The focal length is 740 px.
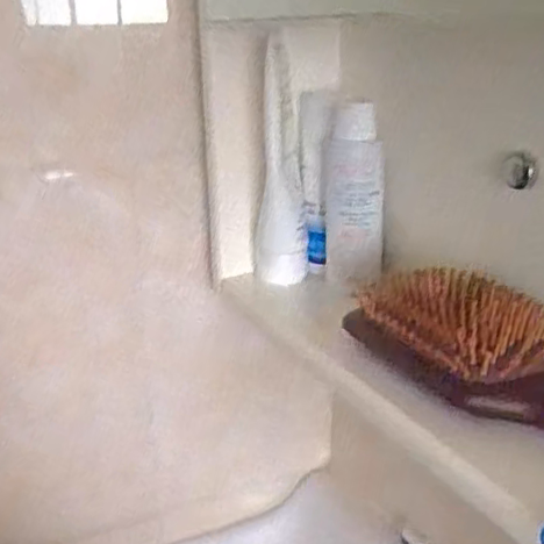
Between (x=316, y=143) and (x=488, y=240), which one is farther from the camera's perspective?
(x=316, y=143)

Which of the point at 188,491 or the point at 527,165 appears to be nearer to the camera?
the point at 527,165

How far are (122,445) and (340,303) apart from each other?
21.6 cm

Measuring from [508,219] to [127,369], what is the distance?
0.974ft

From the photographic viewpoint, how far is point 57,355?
20.51 inches

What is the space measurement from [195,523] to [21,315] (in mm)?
236

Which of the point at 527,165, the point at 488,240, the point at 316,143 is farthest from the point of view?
the point at 316,143

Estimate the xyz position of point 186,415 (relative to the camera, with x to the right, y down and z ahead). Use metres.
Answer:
(-0.067, 0.113, 0.579)

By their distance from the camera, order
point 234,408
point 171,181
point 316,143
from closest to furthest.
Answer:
point 316,143 → point 171,181 → point 234,408

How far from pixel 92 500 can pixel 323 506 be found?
194mm

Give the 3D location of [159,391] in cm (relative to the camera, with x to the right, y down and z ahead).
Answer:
(-8.6, 9.1, 56.2)

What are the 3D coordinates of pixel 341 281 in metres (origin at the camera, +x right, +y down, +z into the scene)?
(0.044, 0.006, 0.474)

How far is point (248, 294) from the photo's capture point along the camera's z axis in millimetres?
505

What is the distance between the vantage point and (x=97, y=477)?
0.559 m

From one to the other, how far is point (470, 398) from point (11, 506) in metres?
0.365

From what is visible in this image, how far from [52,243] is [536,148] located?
316 millimetres

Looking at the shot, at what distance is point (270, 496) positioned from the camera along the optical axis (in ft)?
2.086

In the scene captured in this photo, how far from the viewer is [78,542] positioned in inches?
22.12

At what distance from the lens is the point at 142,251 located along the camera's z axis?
53.2 cm

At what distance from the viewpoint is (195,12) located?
0.519 metres

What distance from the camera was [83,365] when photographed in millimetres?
532

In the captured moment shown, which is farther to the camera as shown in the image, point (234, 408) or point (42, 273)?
point (234, 408)

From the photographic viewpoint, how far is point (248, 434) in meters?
0.613
